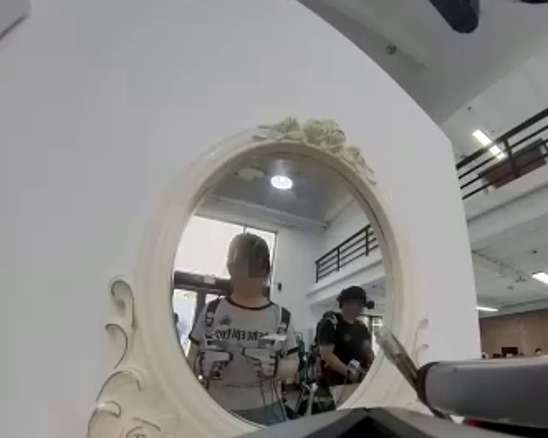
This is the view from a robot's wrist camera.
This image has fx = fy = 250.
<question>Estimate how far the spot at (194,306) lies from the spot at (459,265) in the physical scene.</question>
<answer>709 millimeters</answer>
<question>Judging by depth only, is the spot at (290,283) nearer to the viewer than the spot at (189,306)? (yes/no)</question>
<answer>no</answer>
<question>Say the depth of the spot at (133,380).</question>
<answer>296 millimeters</answer>
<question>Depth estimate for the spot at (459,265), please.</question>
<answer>602 millimeters</answer>
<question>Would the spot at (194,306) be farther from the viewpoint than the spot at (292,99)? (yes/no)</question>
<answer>no</answer>
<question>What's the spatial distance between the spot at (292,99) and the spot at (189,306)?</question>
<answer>499 millimeters</answer>
